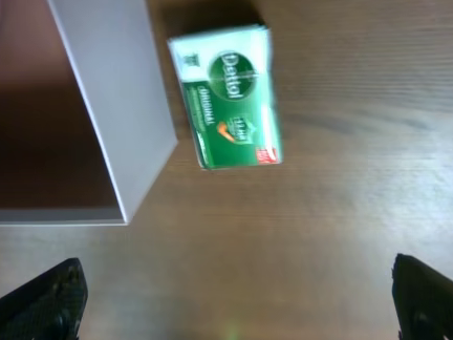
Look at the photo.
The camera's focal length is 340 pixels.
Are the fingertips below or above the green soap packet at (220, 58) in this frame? Below.
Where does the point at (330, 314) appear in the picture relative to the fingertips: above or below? Below.
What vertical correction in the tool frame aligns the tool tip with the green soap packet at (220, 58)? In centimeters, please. Up by 4.0 centimeters.
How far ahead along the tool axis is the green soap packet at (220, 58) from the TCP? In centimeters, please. 12.3 centimeters.
